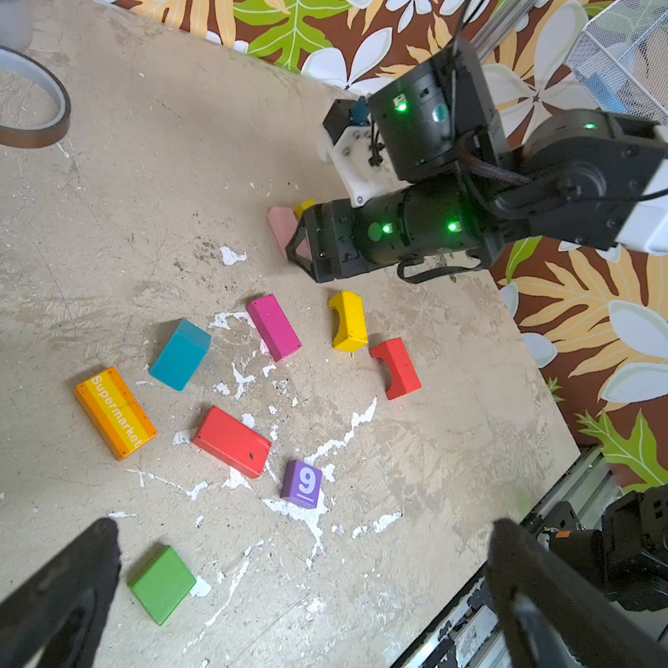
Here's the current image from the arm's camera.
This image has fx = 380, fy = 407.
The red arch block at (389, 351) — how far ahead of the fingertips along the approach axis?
0.310 m
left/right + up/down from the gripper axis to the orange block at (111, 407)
left by 0.132 m, then down by 0.076 m
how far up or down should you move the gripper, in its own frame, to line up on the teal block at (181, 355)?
down by 0.065 m
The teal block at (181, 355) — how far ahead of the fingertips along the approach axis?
0.201 m
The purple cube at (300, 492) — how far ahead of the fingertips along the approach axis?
0.166 m
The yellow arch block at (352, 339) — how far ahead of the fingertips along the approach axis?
0.295 m
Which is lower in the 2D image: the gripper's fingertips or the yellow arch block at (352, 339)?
the gripper's fingertips
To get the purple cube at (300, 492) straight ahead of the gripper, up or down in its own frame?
down
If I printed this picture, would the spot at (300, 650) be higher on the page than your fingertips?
no
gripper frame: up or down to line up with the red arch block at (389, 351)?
down
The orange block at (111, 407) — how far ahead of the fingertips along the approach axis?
0.153 m
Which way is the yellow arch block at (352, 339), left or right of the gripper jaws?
right
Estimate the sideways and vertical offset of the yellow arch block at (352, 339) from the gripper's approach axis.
right by 0.057 m, then down by 0.102 m
